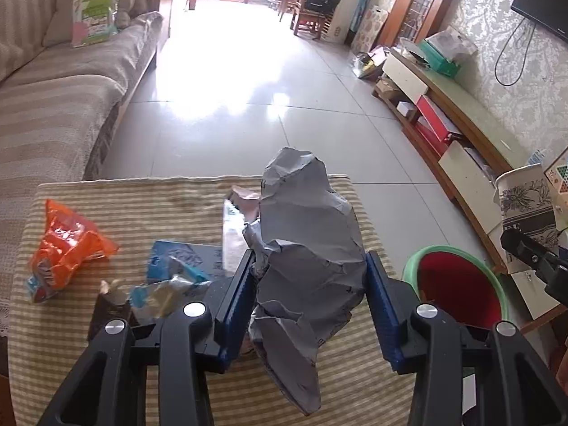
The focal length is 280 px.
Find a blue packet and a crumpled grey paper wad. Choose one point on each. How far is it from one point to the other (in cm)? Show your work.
Blue packet: pixel (181, 261), depth ≈ 24.2 cm
Crumpled grey paper wad: pixel (307, 247), depth ≈ 9.6 cm
Offset across the image ≈ 13.4 cm
Depth offset = 24.2 − 9.6 = 14.6 cm
Straight-line distance = √(offset across the image² + depth offset²) = √(13.4² + 14.6²) = 19.8 cm
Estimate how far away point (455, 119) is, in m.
1.255
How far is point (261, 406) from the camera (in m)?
0.210
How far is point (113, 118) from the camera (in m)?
0.651
